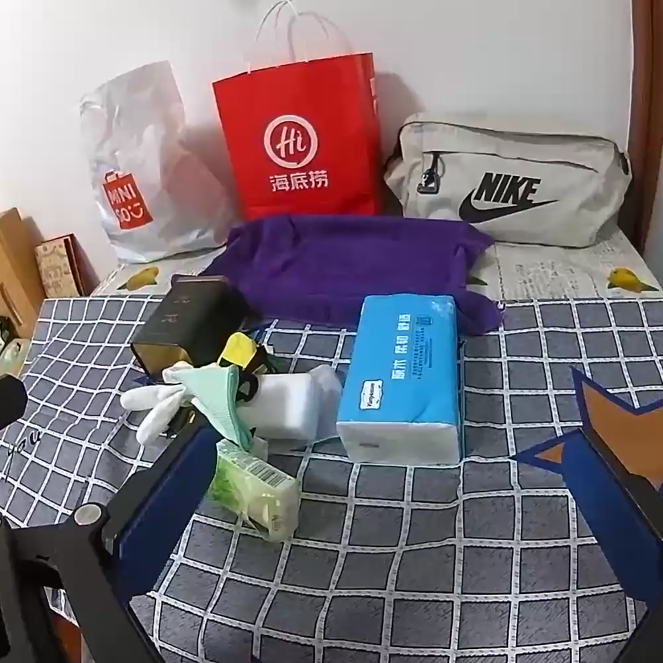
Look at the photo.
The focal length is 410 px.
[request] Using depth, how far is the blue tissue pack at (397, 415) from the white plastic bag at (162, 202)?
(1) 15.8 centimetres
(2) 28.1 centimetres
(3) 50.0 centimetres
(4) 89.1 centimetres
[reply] 3
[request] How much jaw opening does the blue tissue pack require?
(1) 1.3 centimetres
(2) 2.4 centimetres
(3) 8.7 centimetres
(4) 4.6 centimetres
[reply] 3
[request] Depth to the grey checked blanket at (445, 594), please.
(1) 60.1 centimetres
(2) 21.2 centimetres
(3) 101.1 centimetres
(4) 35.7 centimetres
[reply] 2
